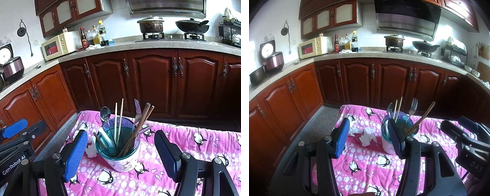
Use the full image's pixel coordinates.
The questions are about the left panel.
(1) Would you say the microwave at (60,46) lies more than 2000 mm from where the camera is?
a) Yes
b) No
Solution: b) No
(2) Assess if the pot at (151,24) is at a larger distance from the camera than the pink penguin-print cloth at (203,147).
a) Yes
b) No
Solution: a) Yes
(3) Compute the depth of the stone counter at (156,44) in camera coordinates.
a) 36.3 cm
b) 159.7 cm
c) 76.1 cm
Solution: c) 76.1 cm
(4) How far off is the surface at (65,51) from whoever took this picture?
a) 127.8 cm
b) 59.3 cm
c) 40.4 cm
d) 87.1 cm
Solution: a) 127.8 cm
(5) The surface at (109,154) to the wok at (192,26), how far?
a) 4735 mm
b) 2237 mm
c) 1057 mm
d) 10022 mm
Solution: c) 1057 mm
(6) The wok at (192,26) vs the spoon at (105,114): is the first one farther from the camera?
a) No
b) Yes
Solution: b) Yes
